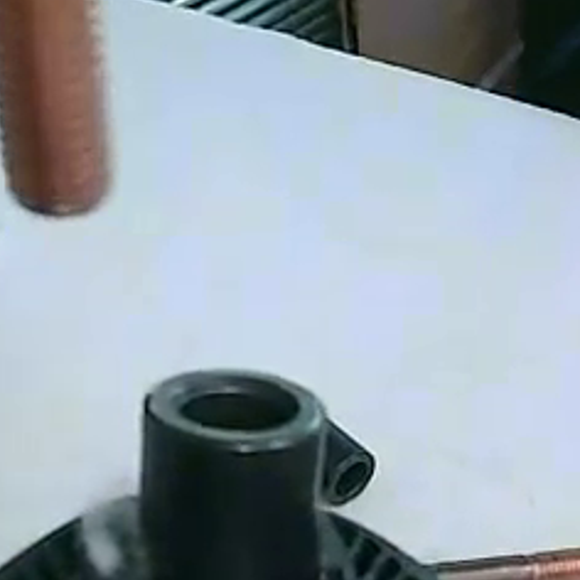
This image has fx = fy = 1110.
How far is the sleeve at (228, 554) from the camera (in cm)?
11.7
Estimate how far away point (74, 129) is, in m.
0.092
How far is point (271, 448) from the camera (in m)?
0.109
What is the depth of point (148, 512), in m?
0.116
